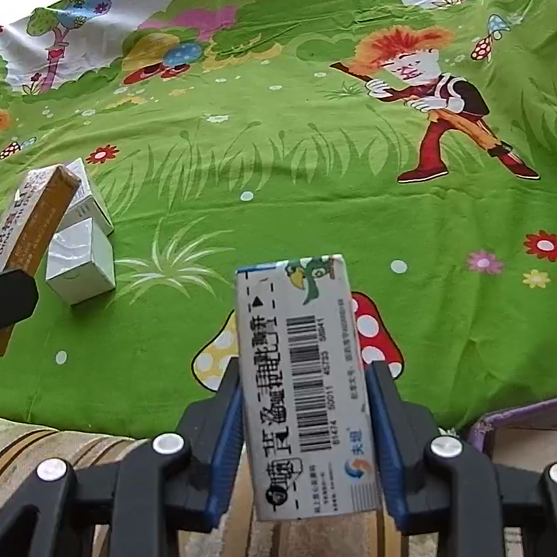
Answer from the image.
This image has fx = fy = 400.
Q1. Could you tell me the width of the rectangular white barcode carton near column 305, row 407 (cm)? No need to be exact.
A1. 3

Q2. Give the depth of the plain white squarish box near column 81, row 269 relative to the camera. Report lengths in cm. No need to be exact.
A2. 23

